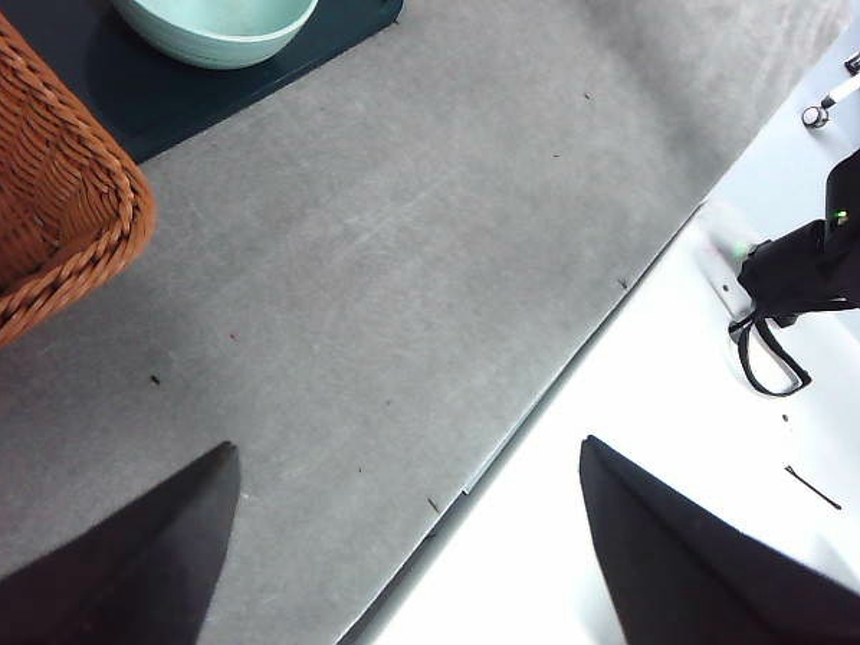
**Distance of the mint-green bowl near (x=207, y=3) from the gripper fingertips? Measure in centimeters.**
37.4 cm.

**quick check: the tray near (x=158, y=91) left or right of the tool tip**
Left.

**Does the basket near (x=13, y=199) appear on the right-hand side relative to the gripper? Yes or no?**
No.

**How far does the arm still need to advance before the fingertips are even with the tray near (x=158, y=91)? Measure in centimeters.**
28.2 cm.

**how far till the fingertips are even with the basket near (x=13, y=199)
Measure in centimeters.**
20.2 cm.

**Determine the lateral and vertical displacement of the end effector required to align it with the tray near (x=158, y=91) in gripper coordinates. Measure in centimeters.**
14.4 cm left, 5.2 cm up.

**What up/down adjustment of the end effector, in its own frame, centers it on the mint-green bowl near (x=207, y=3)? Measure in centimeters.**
10.1 cm up.

